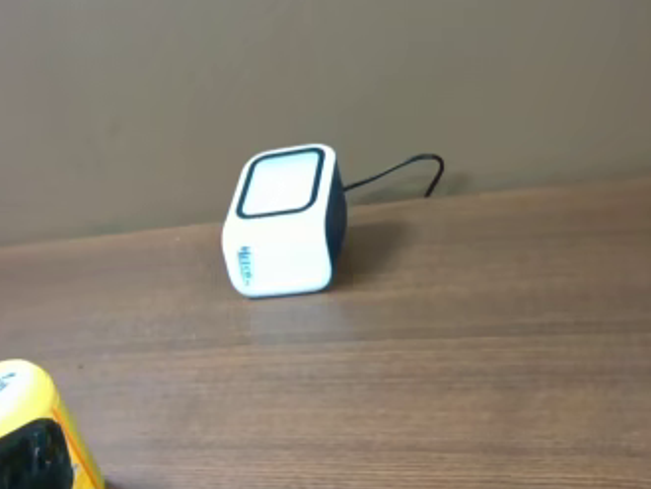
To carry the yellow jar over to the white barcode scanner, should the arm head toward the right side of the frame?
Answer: yes
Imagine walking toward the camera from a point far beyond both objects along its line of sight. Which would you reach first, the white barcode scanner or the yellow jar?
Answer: the white barcode scanner
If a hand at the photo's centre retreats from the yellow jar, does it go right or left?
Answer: right
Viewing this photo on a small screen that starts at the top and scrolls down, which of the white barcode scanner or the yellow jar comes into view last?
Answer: the yellow jar
